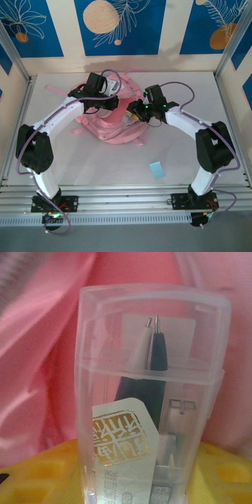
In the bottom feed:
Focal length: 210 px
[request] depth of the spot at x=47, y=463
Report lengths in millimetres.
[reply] Maybe 69 millimetres.
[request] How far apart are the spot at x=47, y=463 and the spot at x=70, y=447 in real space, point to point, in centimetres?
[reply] It's about 0.9 centimetres.
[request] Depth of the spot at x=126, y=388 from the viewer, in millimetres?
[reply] The depth is 62 millimetres.
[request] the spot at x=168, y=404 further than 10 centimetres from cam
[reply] no
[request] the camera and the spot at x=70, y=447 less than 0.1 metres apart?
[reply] yes
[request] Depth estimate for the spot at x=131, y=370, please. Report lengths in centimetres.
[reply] Depth: 6.3 centimetres.
